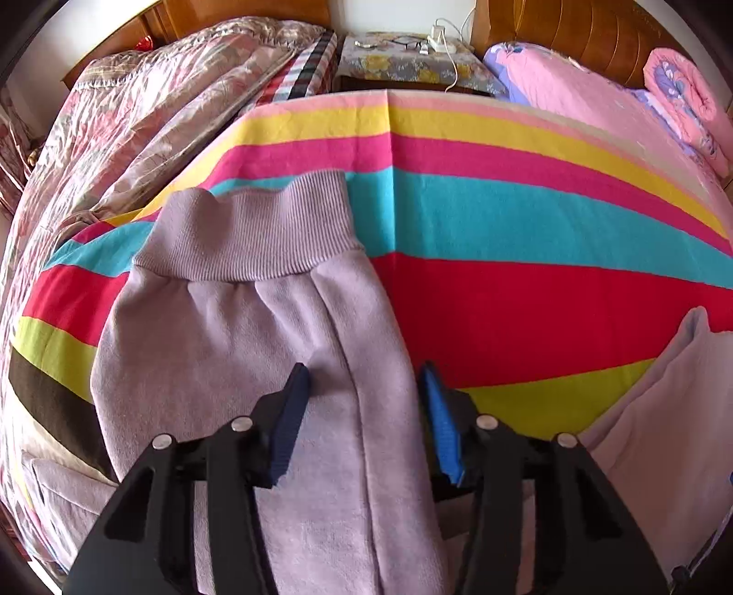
The scene depth at the surface at column 200, row 457 is 64 mm.
The surface at column 580, row 262 is at a depth of 145 mm.
In this image, the depth of the surface at column 234, row 436 is roughly 69 mm.
The nearer to the camera, of the surface at column 381, row 248 and the surface at column 328, row 304, is the surface at column 328, row 304.
The range from the camera to the surface at column 265, row 244 is 146 mm.
